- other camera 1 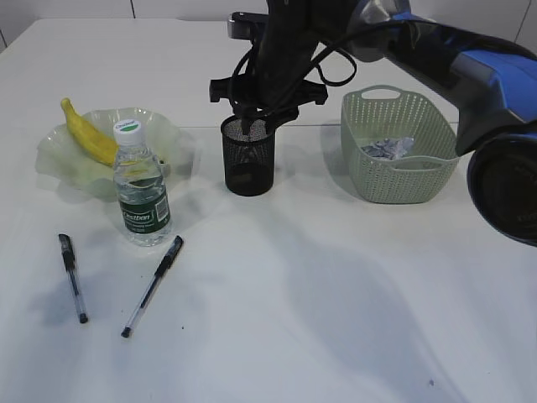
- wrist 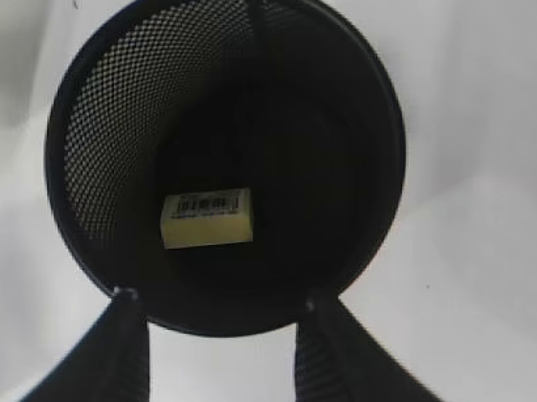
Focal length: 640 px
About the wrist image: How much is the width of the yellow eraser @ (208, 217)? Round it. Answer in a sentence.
Edge to edge, the yellow eraser @ (208, 217) spans 0.03 m.
